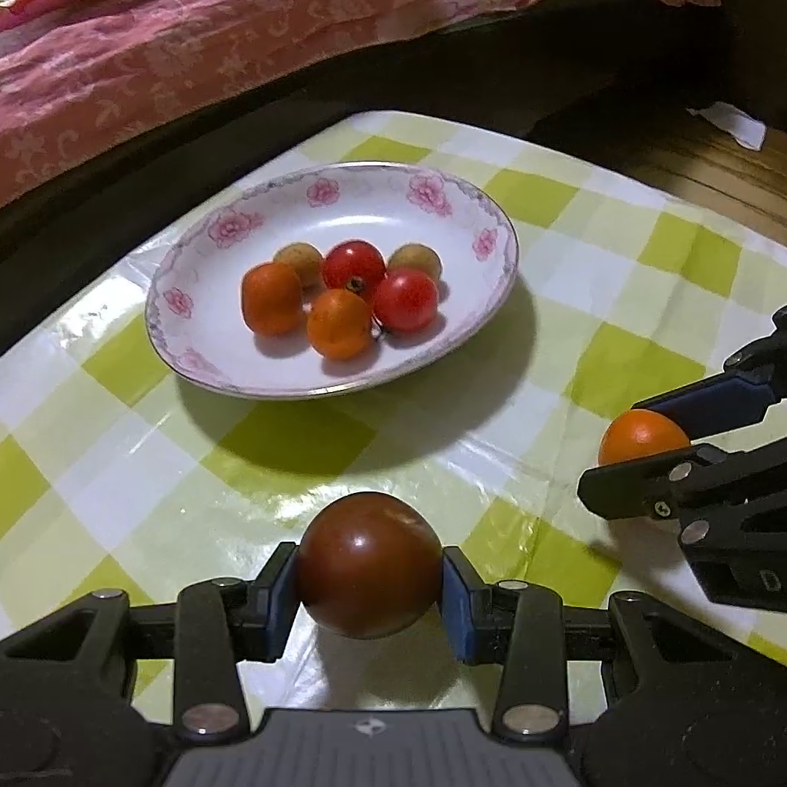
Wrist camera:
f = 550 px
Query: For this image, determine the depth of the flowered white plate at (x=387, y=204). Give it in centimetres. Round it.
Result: Around 30 centimetres.
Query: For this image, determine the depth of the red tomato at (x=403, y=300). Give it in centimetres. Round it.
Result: Around 23 centimetres.
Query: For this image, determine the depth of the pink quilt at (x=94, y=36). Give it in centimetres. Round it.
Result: Around 26 centimetres.
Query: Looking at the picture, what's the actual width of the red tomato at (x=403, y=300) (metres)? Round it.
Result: Around 0.03 metres.
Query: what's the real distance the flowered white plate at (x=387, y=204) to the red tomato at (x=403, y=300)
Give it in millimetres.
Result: Around 102 millimetres.
